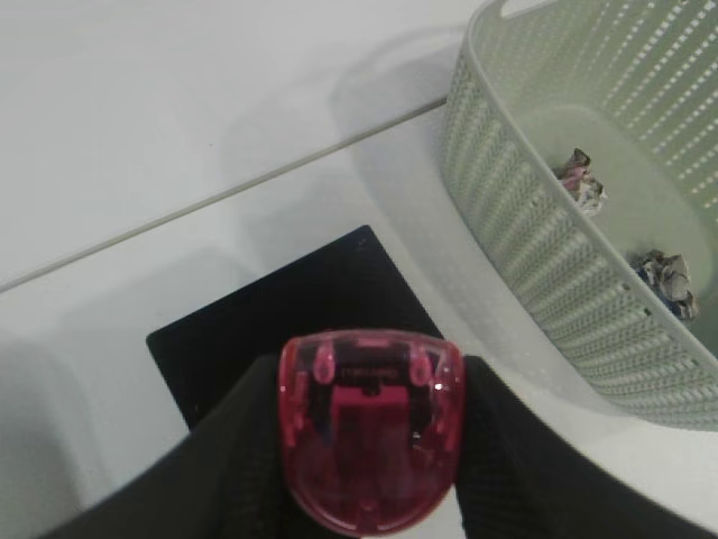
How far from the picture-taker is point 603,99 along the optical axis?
0.34m

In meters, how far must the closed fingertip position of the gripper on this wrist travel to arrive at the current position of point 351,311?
0.04

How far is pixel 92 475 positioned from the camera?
0.735 feet

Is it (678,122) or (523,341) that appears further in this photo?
(678,122)

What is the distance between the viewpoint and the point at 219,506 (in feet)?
0.22

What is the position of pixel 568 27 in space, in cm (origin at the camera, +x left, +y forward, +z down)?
(-11.2, 29.8, -11.9)

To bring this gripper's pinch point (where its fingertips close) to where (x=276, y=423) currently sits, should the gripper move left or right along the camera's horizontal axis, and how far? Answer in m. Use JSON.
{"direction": "left", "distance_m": 0.018}

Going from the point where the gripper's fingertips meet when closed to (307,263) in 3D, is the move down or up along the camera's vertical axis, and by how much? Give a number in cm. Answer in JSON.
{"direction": "up", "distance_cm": 2.8}

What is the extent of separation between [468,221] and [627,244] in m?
0.09

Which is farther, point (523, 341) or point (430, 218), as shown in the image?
point (430, 218)

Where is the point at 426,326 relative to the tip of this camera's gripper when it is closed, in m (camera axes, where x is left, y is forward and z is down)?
(-0.017, 0.040, -0.010)

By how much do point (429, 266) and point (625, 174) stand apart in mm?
138

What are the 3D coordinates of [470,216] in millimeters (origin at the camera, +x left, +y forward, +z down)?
(-57, 283, -18)

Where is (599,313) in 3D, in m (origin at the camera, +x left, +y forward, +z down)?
(-0.095, 0.219, 0.025)

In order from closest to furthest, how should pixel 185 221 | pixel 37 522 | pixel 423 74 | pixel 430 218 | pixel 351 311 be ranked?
pixel 351 311
pixel 37 522
pixel 185 221
pixel 430 218
pixel 423 74

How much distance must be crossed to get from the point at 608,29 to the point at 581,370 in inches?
7.38

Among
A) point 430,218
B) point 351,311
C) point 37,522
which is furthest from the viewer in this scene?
point 430,218

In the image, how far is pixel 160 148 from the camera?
0.29 m

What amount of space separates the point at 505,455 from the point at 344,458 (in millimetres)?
32

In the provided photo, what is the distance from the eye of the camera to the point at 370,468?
10.1cm

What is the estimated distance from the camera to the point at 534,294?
0.26 m

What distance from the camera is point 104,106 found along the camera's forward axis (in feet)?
0.98

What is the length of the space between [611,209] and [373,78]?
0.523 feet

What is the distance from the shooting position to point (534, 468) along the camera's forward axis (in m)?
0.08

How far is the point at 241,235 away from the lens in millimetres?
279

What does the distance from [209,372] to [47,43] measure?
0.26 m
